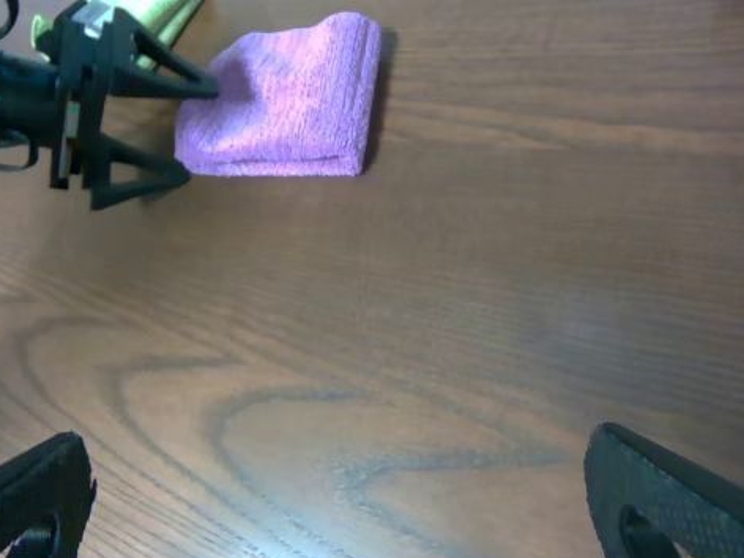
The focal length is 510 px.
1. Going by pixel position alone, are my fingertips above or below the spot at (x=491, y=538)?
above
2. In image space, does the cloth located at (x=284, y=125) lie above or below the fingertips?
above
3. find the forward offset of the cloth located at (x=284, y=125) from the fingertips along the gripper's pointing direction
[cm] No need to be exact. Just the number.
30
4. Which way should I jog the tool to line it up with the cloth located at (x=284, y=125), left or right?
left
